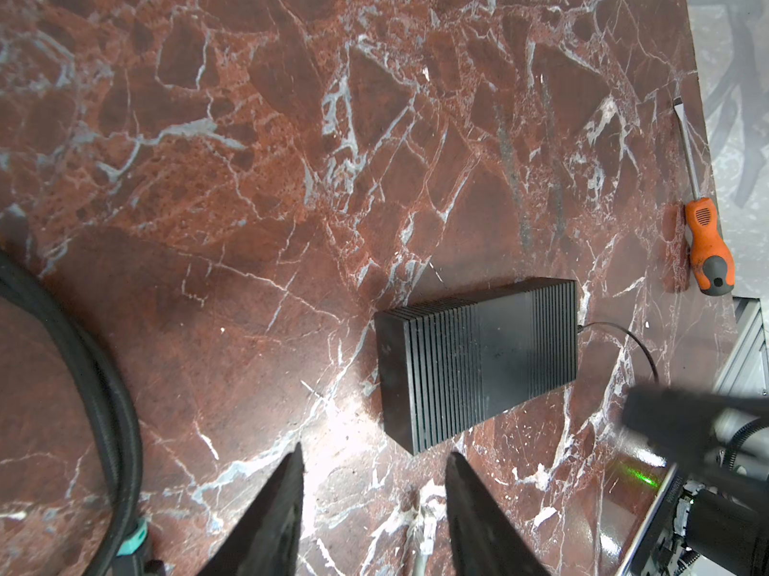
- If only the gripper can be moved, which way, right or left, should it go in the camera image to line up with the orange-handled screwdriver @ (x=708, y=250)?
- Right.
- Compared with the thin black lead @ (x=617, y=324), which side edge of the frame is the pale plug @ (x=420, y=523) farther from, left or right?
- Right.
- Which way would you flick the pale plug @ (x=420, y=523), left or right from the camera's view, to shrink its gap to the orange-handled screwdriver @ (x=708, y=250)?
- Right.
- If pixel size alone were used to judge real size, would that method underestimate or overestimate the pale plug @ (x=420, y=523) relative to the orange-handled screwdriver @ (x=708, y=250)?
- Overestimate.
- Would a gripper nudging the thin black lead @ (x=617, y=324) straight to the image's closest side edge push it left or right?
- Right.
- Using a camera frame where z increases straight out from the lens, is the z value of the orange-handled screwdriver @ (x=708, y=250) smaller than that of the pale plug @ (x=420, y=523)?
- No.
